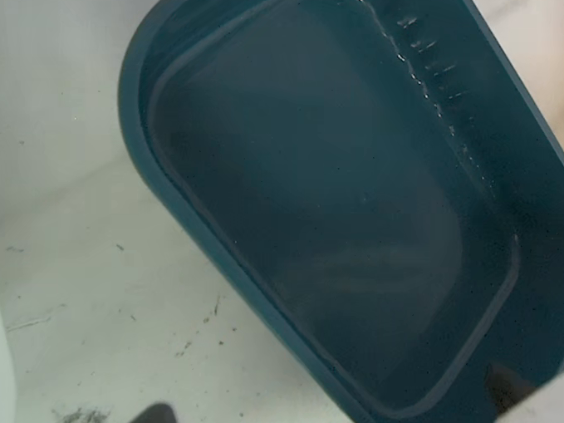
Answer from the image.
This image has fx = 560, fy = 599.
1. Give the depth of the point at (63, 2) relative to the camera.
10.6 inches
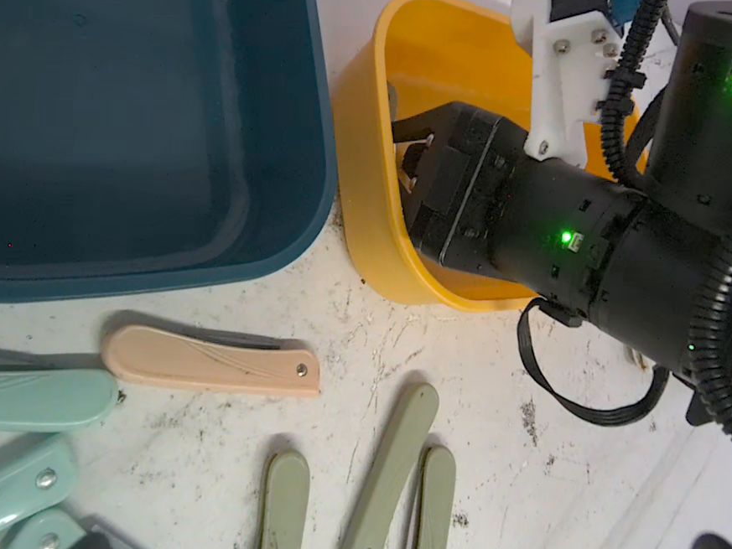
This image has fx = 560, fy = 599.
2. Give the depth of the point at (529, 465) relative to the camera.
14.7 inches
